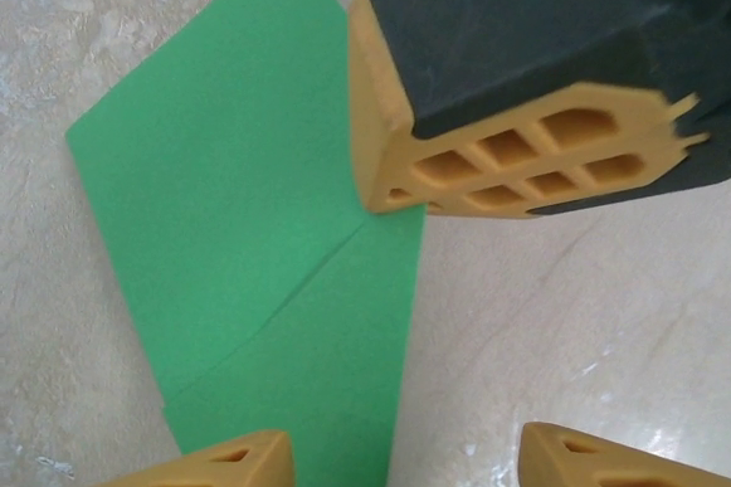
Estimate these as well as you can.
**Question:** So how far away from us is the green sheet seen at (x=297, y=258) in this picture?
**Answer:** Somewhere near 132 mm.

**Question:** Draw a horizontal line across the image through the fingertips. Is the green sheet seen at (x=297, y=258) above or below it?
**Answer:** The green sheet seen at (x=297, y=258) appears above the fingertips in the image.

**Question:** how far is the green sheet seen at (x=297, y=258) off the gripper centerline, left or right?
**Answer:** Something like 28 mm left.

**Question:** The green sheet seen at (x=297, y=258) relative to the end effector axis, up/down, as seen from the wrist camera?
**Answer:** 16 mm up.

